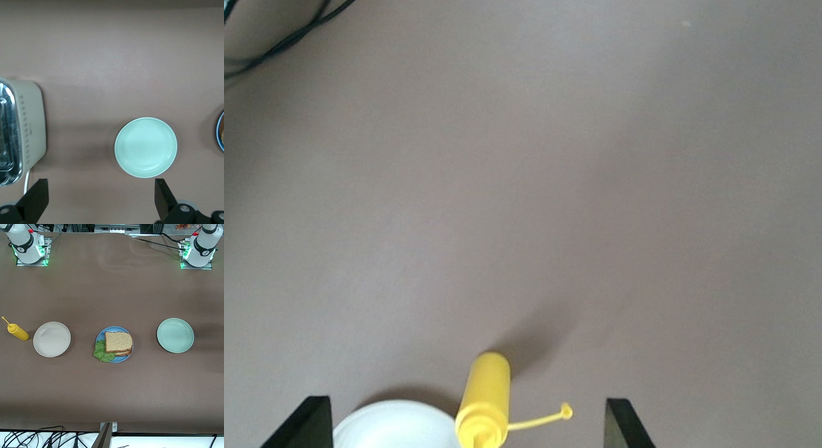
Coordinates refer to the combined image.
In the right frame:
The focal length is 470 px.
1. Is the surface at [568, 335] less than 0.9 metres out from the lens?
Yes
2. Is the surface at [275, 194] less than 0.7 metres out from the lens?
Yes
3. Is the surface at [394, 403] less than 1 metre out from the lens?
Yes
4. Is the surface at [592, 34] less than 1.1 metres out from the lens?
Yes
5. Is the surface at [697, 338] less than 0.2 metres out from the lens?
No
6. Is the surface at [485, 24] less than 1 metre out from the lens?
Yes
